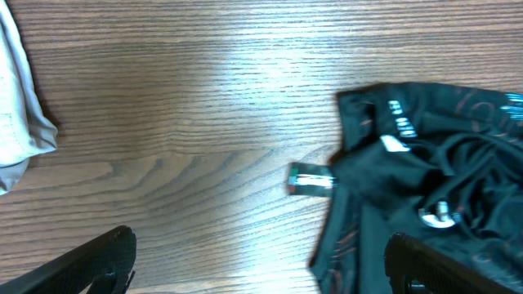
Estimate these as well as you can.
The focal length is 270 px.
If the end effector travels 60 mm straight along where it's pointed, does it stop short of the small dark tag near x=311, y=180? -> yes
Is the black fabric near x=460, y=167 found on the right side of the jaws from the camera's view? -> yes
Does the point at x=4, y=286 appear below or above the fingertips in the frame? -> below
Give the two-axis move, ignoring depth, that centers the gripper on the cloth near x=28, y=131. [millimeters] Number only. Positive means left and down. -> (151, -6)
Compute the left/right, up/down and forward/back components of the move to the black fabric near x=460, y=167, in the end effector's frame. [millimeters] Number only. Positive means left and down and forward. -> (-190, 55, 147)
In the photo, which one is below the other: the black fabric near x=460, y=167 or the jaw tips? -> the jaw tips
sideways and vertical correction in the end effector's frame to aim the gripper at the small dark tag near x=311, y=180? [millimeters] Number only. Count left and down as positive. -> (-46, 62)
